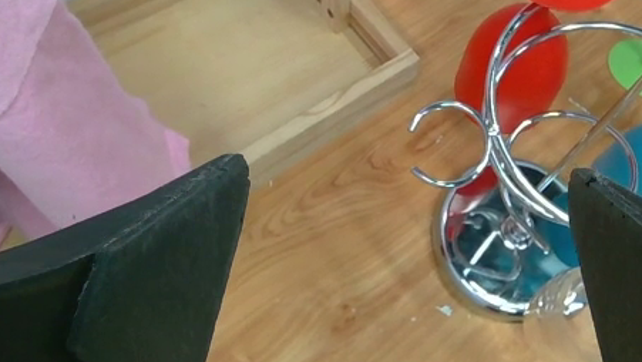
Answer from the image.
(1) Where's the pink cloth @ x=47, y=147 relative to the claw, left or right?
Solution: left
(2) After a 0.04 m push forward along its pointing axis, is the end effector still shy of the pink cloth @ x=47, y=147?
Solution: no
